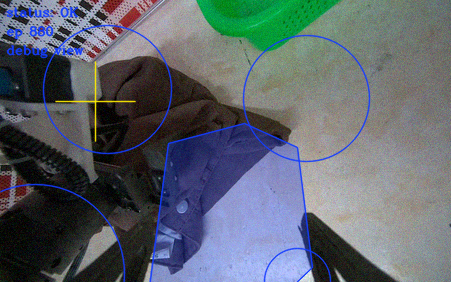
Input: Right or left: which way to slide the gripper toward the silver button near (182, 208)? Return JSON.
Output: {"estimate": "left"}
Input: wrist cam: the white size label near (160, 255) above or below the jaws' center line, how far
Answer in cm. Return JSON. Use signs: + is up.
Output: {"up_cm": -15.8}
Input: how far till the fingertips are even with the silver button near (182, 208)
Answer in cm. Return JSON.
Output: {"estimate_cm": 10.1}
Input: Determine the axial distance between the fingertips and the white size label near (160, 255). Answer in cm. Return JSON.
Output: {"estimate_cm": 7.3}
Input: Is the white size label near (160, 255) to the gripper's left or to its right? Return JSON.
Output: {"estimate": "left"}
